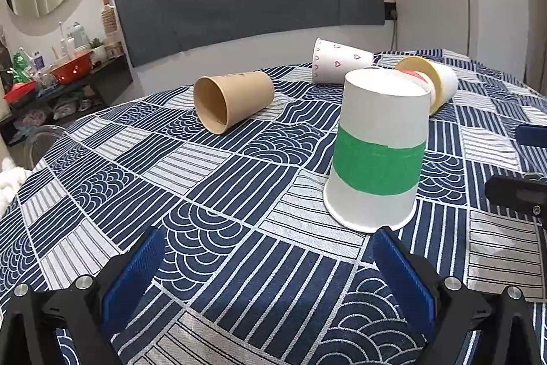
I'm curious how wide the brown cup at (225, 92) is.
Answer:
I'd say 5.6 cm.
